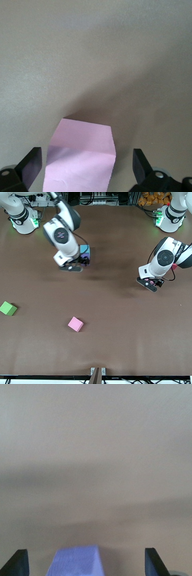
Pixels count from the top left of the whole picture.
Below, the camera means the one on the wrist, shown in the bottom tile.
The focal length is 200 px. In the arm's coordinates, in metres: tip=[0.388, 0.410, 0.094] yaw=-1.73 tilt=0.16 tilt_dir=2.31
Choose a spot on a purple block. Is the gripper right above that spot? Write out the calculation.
Purple block: pixel (77, 573)
Spot straight below the gripper: (99, 506)
Gap right in the picture ≈ -0.020 m
Gap up in the picture ≈ -0.057 m
Picture right, in the arm's axes = (cos(yaw), sin(yaw)) = (cos(-1.73), sin(-1.73)) = (-0.159, -0.987)
Picture up, in the arm's axes = (-sin(yaw), cos(yaw)) = (0.987, -0.159)
Move = gap right × picture right + gap up × picture up = -0.020 × (-0.159, -0.987) + (-0.057) × (0.987, -0.159) = (-0.053, 0.029) m
Goal = tip + move = (0.388, 0.410) + (-0.053, 0.029) = (0.335, 0.439) m
Distance to move = √((-0.053)² + 0.029²) = 0.060 m
Lined up (within 0.02 m)? 0.060 ≥ 0.02, so no
